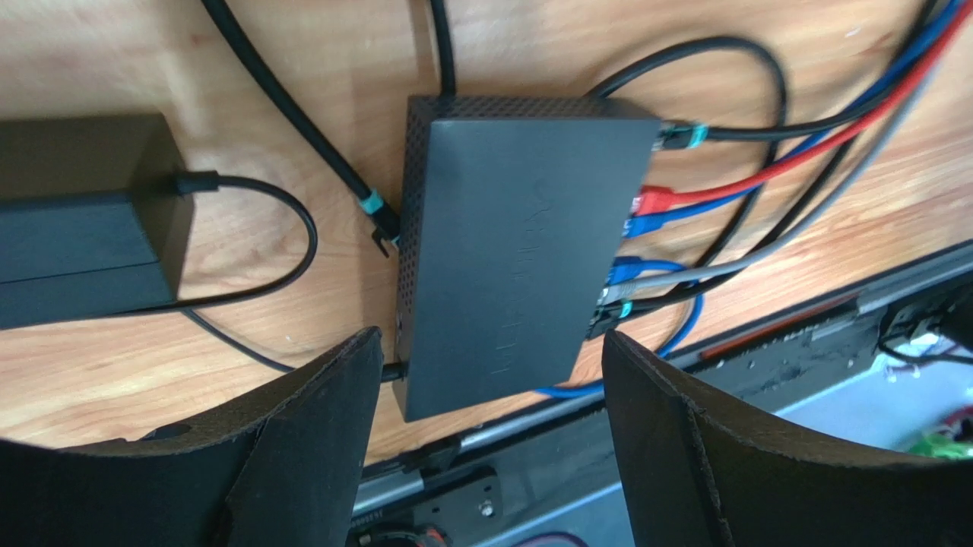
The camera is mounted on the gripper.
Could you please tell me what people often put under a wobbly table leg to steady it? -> A folded piece of paper
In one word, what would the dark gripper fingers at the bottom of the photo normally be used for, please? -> Grasping
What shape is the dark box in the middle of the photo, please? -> It is a flat rectangular box with straight edges.
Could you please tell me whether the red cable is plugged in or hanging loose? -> The red cable is plugged into the side of the dark box.
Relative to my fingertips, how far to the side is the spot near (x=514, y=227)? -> That's 0.9 cm to the right.
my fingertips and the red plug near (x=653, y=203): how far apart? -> Approximately 14.4 cm.
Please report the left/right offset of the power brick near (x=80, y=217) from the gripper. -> About 10.5 cm to the left, I think.
